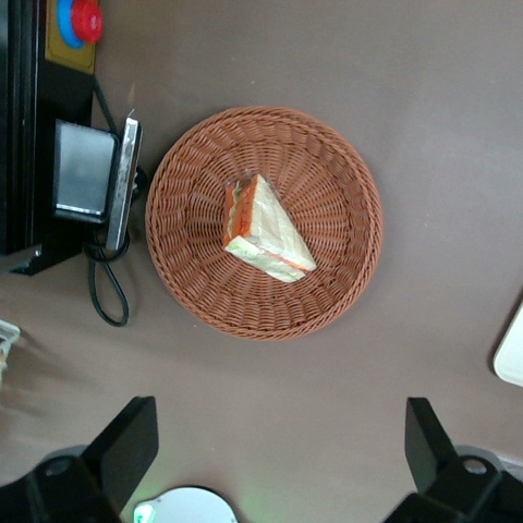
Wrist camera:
To bring the round reddish-brown wicker basket at [336, 163] into line with the stationary gripper, toward which side of the picture should it be moved? Answer: left
is the wrapped triangular sandwich on the left of the claw? Answer yes or no. Answer: yes
